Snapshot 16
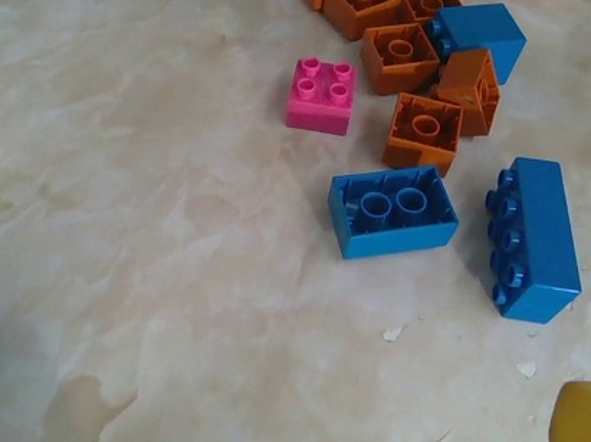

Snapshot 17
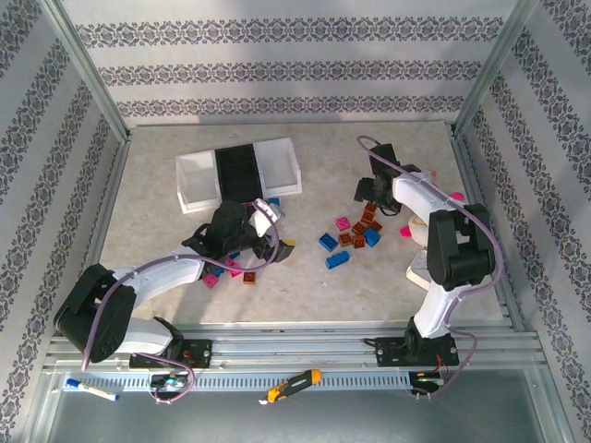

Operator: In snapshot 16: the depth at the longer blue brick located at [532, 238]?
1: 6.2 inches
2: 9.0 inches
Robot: 2
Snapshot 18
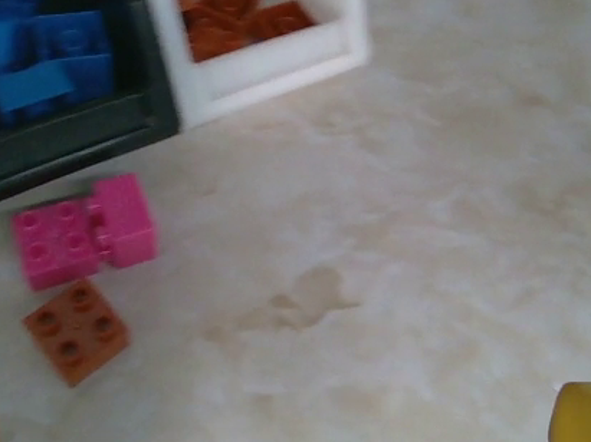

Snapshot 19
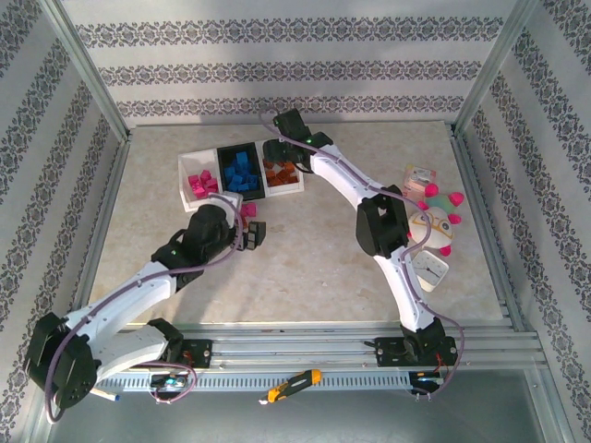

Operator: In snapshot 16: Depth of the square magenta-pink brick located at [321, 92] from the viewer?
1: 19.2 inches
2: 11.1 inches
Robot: 2
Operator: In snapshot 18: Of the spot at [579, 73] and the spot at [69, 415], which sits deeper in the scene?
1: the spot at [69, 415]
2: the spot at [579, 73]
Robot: 2
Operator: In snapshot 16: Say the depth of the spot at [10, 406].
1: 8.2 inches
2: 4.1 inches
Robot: 1
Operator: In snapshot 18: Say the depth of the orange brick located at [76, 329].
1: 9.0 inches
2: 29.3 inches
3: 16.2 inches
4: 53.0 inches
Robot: 1
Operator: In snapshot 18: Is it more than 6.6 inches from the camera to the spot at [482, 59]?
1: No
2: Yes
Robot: 2
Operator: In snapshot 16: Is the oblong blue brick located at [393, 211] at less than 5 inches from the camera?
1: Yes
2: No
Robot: 2
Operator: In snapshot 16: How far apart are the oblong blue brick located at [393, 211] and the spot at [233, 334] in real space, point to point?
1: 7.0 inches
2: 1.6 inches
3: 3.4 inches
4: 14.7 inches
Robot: 3
